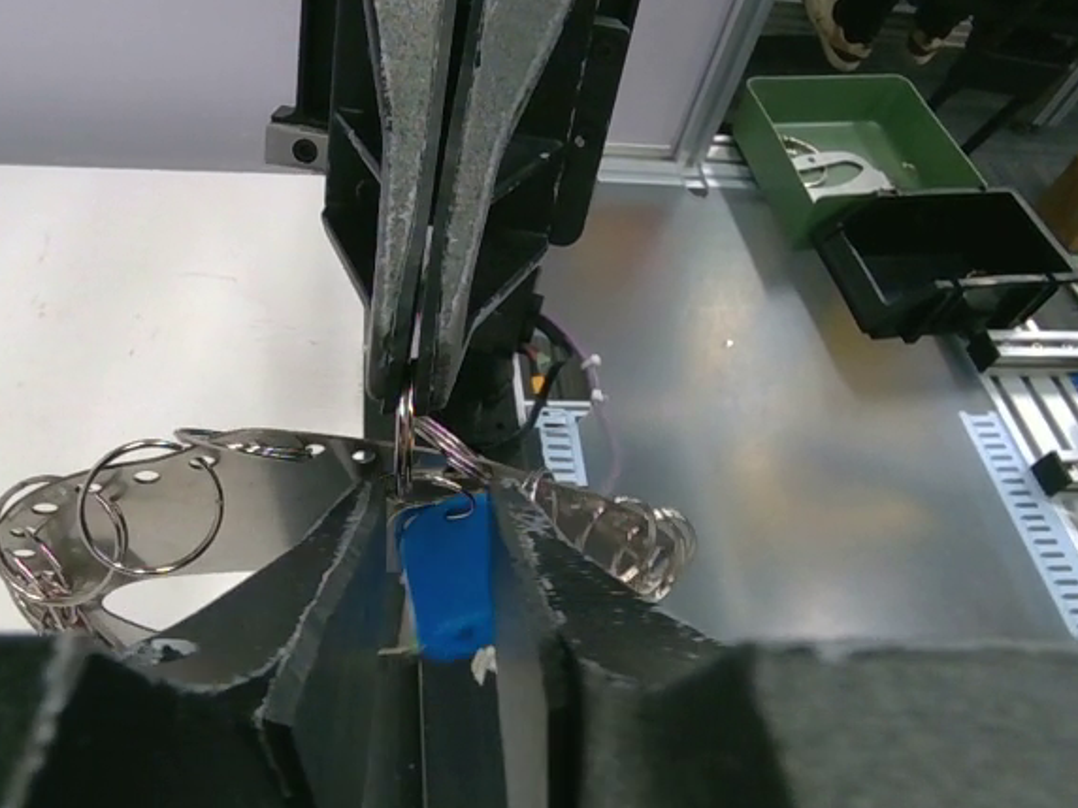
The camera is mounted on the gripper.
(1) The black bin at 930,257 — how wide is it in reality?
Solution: 133 mm
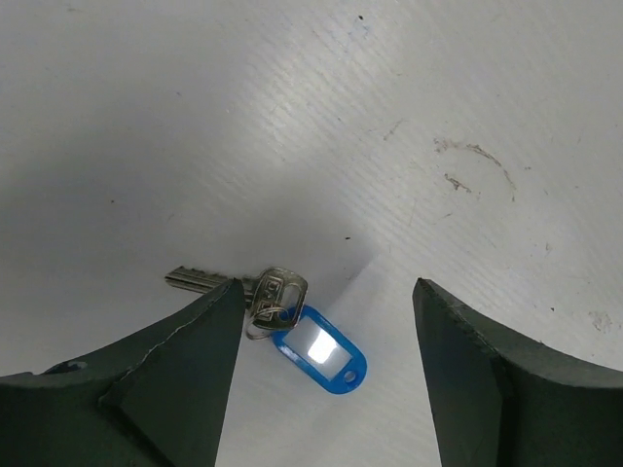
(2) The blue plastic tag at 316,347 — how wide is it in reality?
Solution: 23 mm
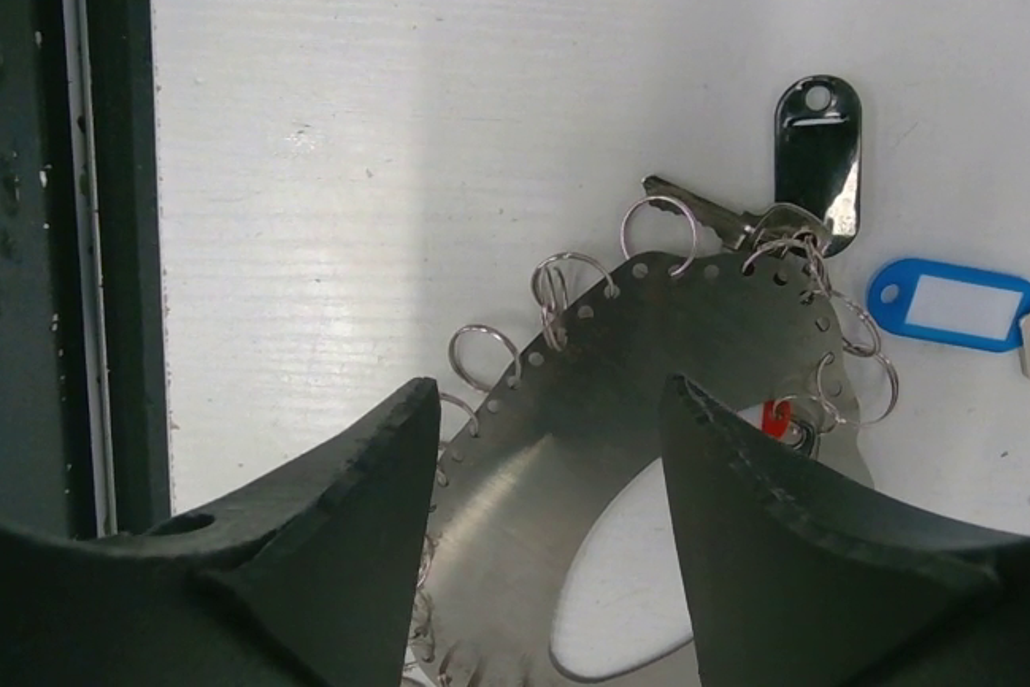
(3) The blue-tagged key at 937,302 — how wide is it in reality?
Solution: 22 mm
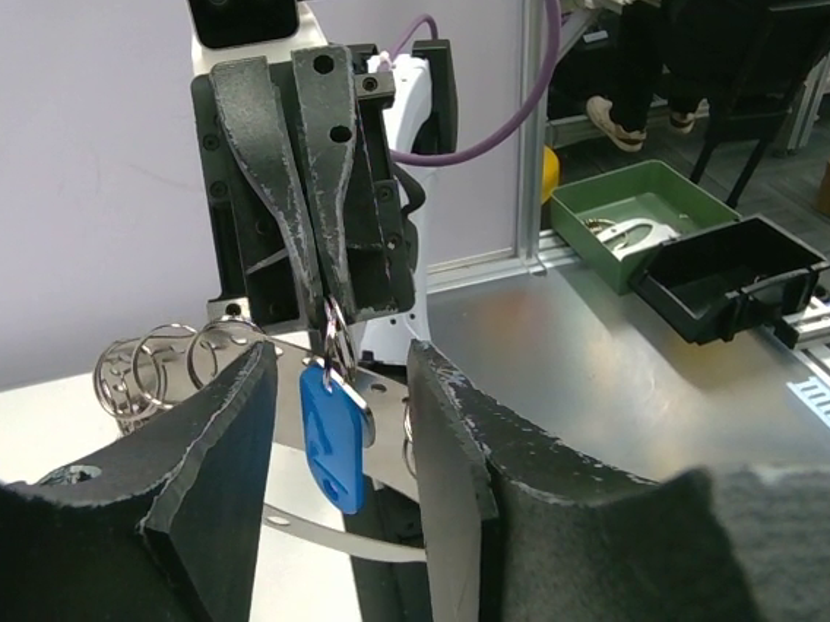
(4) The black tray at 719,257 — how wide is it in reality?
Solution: 132 mm
